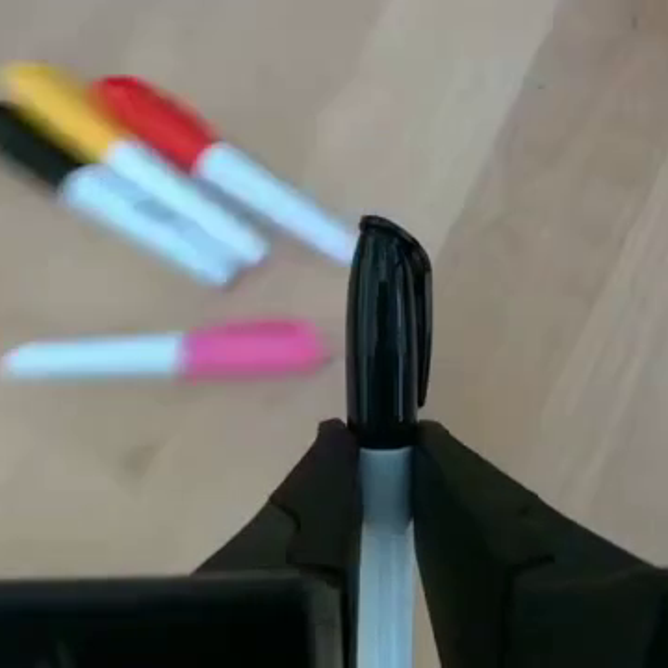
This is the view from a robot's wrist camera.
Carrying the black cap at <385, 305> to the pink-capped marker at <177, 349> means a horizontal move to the left in the frame.
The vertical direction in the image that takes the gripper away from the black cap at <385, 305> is down.
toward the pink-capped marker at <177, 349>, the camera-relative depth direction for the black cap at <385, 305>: farther
